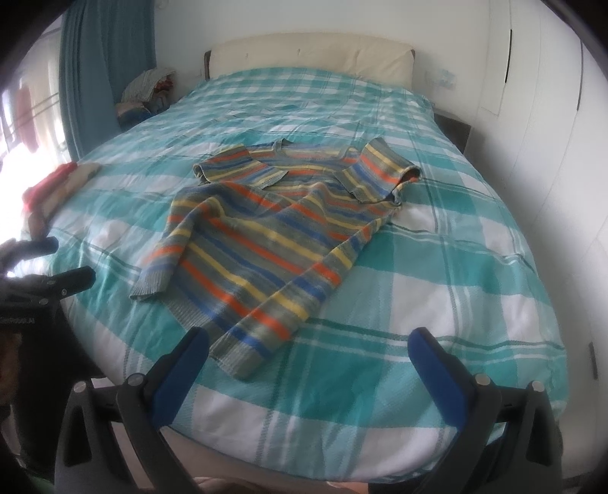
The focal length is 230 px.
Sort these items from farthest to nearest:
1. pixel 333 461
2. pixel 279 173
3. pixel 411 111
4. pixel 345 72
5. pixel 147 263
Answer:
pixel 345 72
pixel 411 111
pixel 279 173
pixel 147 263
pixel 333 461

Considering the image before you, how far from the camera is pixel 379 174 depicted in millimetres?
400

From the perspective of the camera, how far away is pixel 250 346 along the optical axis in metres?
0.219

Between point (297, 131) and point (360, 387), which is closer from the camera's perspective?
point (360, 387)

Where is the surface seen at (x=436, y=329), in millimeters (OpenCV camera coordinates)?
(142, 75, 226)

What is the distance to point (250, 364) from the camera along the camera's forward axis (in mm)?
211

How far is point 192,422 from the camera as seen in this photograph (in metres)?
0.171

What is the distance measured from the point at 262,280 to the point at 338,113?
2.821 feet

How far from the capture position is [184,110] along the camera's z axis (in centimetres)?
113.7

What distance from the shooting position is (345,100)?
1058 mm

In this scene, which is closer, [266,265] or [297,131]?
[266,265]

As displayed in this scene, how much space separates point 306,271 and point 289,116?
762mm

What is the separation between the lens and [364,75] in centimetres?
123.2

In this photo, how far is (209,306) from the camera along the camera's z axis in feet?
0.810

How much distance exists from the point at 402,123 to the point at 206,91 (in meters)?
1.522

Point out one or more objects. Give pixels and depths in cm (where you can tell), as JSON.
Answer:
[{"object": "blue curtain", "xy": [103, 68]}, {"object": "striped sweater", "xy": [274, 224], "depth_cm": 32.8}, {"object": "bed", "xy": [475, 266], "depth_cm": 28.4}]

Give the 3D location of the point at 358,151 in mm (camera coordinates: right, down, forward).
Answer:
(116, -256, 495)

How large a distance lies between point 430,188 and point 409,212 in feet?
0.358
